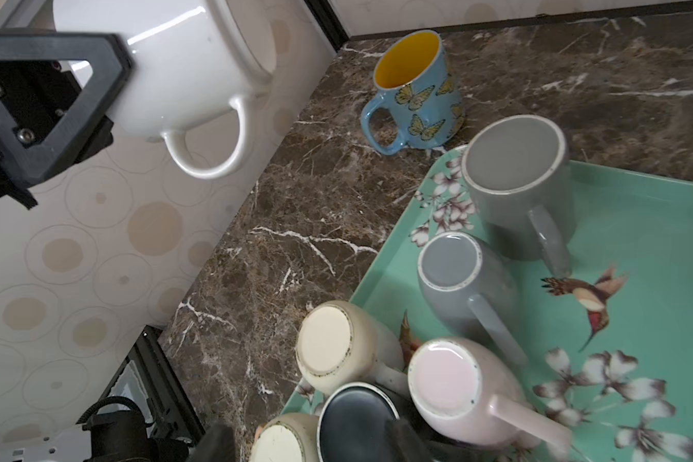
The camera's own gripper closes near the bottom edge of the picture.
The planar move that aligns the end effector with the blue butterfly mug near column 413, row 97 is 0.123m to the right and 0.050m up.
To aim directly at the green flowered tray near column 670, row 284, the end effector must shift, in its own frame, down.
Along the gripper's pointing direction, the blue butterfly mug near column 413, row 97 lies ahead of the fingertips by 0.379m.
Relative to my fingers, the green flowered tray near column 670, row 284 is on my right.
